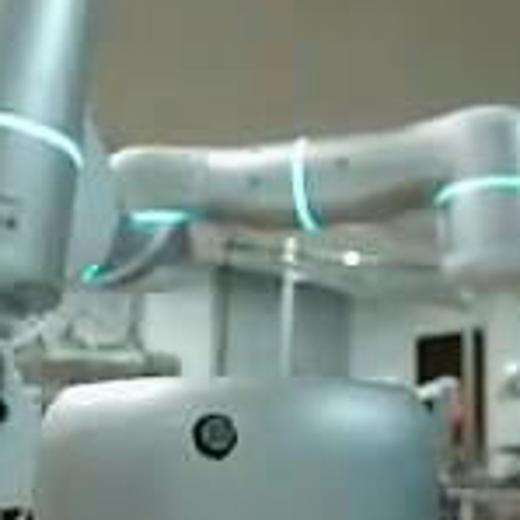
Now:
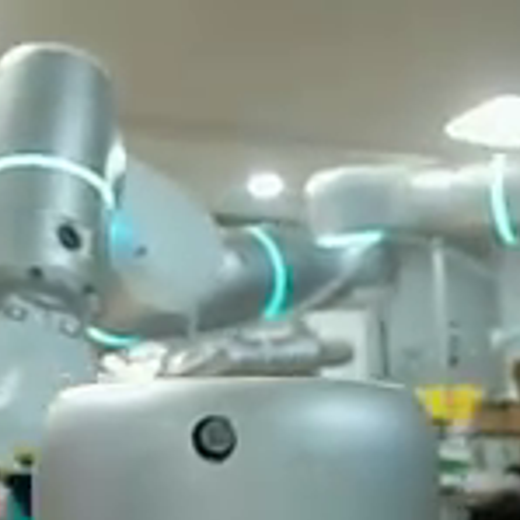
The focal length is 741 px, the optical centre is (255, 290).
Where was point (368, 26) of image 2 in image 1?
[245, 58]
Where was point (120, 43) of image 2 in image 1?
hidden
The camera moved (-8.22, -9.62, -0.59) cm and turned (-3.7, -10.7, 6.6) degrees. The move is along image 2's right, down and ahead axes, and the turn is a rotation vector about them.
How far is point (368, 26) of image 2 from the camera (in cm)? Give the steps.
In image 1: (245, 58)
Lens distortion: too large to triangulate
Estimated depth ≈ 310.7 cm
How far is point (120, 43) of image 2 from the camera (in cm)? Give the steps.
In image 1: hidden, so can't triangulate
Estimated depth ≈ 317.2 cm
